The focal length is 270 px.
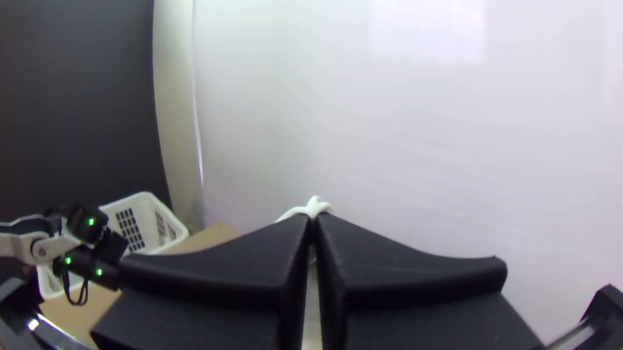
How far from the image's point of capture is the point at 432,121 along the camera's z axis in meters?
0.481

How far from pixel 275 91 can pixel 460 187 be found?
53.2 cm

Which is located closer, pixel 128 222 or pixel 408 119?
pixel 408 119

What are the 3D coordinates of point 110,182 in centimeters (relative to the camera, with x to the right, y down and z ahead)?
(-119.6, 8.1, 130.2)

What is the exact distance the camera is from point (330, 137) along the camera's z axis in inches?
25.63

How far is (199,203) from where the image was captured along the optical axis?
1.295 meters

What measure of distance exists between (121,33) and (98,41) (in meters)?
0.148

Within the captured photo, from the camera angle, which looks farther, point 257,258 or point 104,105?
point 104,105

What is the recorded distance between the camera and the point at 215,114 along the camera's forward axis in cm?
95.9

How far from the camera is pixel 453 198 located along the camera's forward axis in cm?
49.9

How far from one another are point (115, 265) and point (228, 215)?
2.562 feet

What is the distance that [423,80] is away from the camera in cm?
46.5

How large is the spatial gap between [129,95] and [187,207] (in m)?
0.730

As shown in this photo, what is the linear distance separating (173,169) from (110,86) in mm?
616

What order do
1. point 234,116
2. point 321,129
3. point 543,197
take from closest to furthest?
point 543,197
point 321,129
point 234,116

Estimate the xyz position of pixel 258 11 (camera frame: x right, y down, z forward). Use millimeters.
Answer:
(-156, -470, 677)

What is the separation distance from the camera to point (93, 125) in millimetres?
1136

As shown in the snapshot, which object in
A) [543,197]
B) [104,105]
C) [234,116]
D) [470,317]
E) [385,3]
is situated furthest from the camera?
[104,105]

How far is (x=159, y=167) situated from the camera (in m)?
1.533

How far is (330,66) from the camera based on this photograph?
23.20 inches

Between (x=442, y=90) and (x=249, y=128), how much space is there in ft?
1.940

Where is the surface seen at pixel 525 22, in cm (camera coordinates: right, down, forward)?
(36.9, -24.8, 30.1)

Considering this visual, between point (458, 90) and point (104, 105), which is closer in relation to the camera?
point (458, 90)
